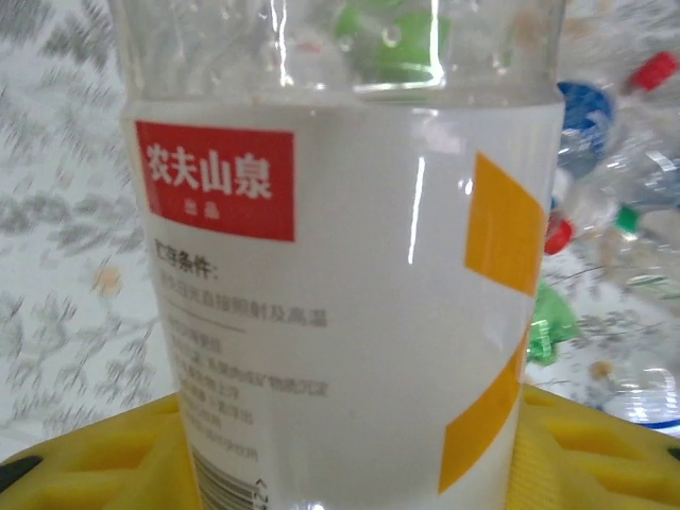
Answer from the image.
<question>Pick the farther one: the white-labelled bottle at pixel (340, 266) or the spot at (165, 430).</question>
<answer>spot at (165, 430)</answer>
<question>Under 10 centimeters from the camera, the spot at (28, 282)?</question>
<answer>no</answer>
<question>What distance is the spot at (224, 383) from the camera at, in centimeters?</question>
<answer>5.1</answer>
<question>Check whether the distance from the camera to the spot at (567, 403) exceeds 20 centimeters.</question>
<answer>no</answer>
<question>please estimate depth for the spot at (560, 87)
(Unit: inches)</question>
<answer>11.8</answer>
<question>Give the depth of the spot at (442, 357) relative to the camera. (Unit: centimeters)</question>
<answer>5.0</answer>
